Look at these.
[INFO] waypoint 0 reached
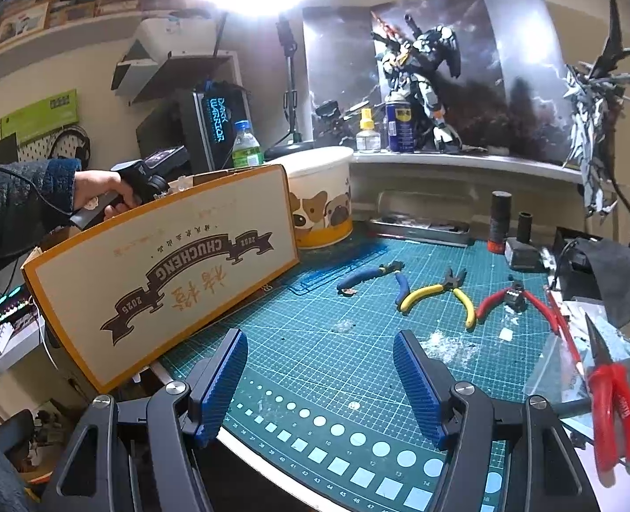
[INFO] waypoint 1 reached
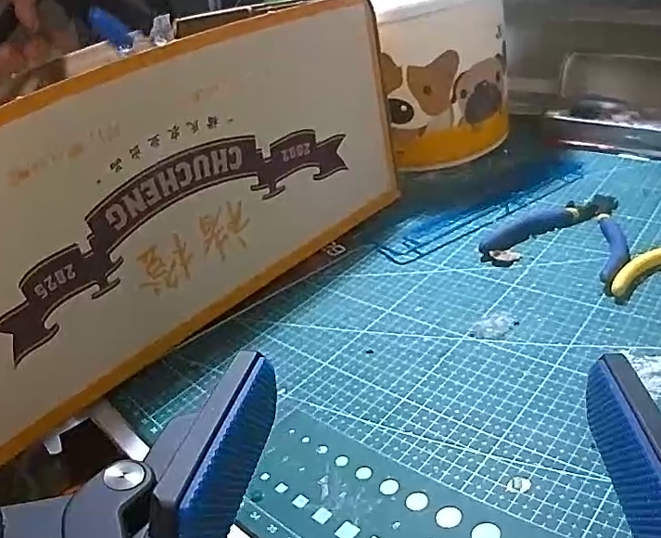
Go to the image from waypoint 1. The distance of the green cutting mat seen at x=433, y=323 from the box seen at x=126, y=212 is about 16.6 cm.
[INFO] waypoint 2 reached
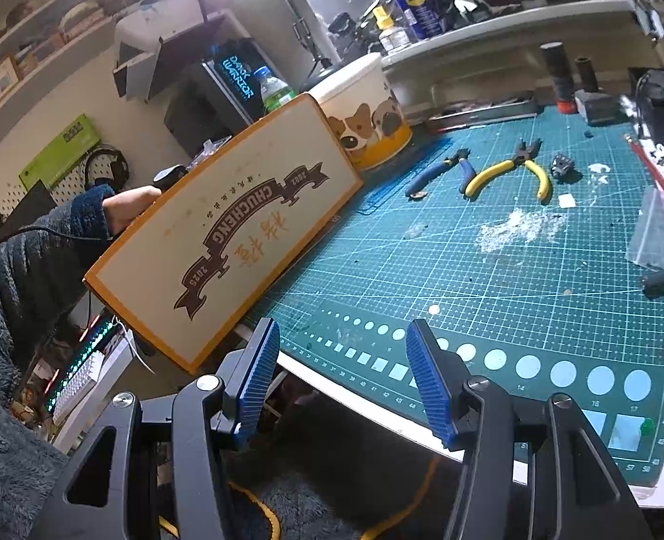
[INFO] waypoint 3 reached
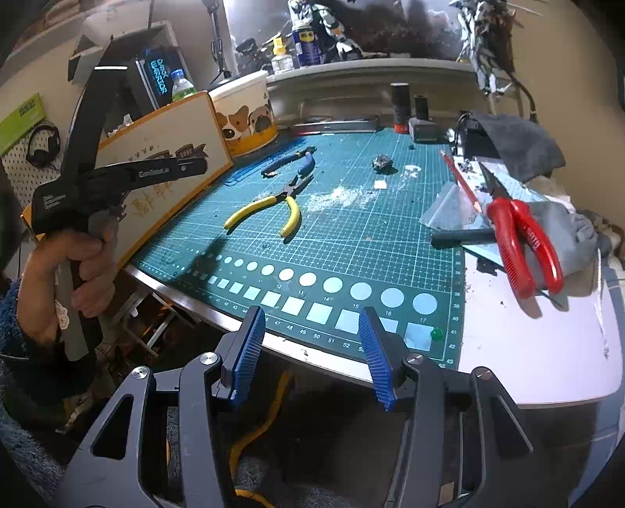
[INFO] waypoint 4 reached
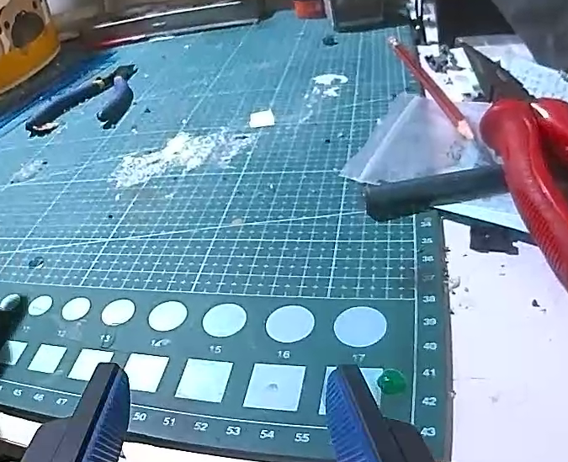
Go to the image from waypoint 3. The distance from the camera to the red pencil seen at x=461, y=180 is 22.6 cm.
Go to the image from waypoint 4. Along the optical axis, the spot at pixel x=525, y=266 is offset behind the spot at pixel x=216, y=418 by 3.3 cm.
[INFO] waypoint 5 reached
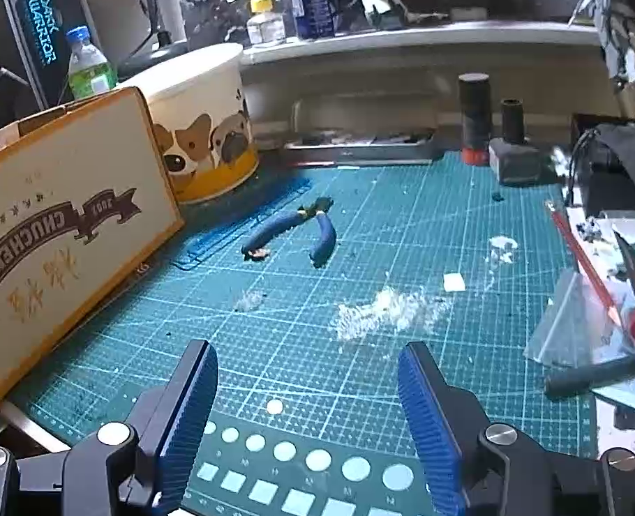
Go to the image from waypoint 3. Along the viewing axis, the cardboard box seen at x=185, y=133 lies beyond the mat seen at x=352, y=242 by 10.3 cm.
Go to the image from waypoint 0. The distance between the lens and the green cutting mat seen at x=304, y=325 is 28.7 cm.
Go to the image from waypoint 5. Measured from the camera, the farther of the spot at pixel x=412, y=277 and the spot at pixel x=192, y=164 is the spot at pixel x=192, y=164.
